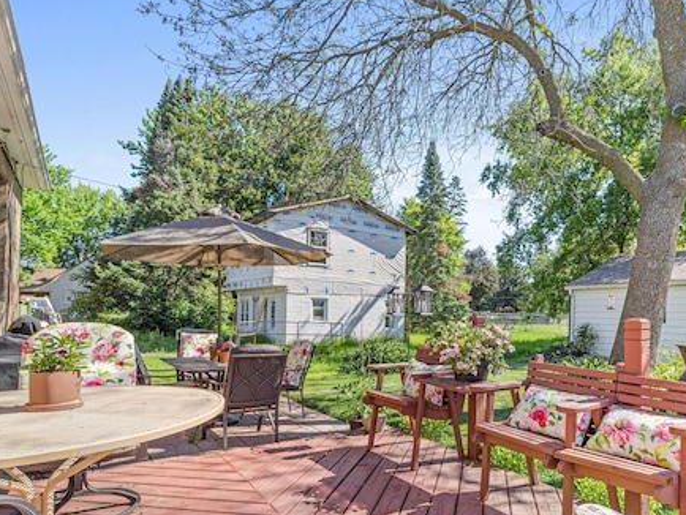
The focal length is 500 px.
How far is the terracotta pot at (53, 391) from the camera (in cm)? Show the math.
Edge pixels: (27, 391), (81, 391)
Physical span ≈ 24.0 cm
Apparent span = 81 - 27 = 54 px
Depth = focal length · physical span / apparent span = 500 · 24.0 / 54 = 222.2 cm
